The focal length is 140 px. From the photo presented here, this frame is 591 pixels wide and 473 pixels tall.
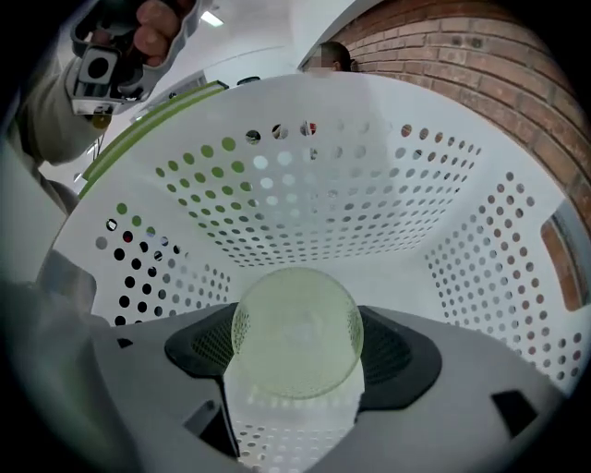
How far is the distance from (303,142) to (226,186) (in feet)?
0.233

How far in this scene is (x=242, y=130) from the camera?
0.076 metres

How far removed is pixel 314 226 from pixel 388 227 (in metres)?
0.094

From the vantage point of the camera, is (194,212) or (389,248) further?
(389,248)

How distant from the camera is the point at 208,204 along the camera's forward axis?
0.120m

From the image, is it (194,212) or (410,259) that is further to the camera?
(410,259)

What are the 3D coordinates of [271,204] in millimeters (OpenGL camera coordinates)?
(-22, 32, -126)

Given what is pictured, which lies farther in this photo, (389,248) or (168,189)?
(389,248)

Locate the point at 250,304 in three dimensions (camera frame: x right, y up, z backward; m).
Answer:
(-0.027, -0.038, -0.077)

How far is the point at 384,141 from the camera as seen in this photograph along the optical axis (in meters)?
0.081

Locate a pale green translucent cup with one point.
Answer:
[295,332]

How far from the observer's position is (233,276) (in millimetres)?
184

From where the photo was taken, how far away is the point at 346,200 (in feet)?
0.411

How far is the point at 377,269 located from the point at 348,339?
14.5cm

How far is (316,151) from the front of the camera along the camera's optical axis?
91 mm

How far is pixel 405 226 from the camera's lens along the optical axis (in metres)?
0.154

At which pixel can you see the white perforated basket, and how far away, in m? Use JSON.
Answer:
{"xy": [369, 195], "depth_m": 0.121}

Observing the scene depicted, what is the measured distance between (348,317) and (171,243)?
15.4 cm

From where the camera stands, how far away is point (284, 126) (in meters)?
0.077
